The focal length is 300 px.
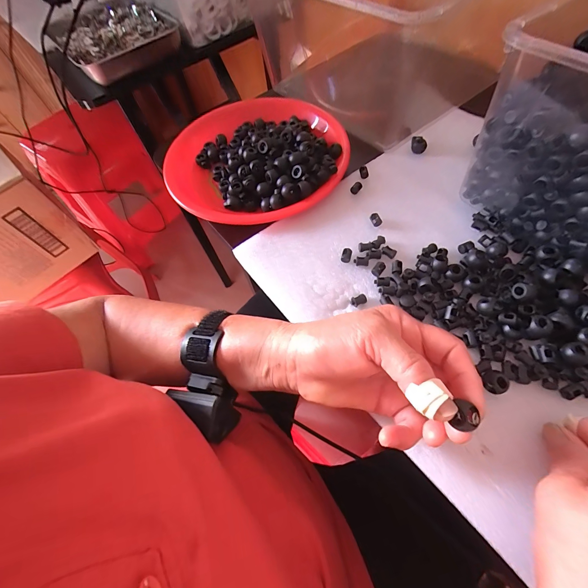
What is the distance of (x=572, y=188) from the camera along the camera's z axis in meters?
0.235

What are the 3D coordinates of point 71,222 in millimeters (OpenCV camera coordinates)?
(-498, -160, 664)

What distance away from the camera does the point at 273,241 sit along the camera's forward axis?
1.059 feet

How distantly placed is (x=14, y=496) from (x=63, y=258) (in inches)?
27.78

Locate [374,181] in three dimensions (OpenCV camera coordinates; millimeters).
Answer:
(98, -137, 360)

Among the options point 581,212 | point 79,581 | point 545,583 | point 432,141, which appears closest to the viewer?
point 79,581

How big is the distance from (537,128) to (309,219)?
202 millimetres

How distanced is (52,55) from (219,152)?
48.5 centimetres

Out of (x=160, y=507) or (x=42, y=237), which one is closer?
(x=160, y=507)

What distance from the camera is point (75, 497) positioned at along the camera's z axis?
0.476ft

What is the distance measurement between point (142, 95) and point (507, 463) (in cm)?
76.6

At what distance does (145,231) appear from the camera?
1.064m

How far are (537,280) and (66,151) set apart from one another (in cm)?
104.8

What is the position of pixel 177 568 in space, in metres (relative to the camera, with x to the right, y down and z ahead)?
(-0.058, 0.136, 0.147)

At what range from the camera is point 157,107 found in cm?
63.6

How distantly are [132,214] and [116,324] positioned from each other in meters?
0.927

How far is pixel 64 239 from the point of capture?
2.178 ft

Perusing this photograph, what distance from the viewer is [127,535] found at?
146 millimetres

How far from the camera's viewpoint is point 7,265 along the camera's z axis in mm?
608

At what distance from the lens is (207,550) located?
157mm

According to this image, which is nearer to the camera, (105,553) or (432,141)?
(105,553)

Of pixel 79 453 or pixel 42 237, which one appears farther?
pixel 42 237

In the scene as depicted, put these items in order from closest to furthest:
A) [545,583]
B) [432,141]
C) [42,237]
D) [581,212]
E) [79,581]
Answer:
[79,581]
[545,583]
[581,212]
[432,141]
[42,237]
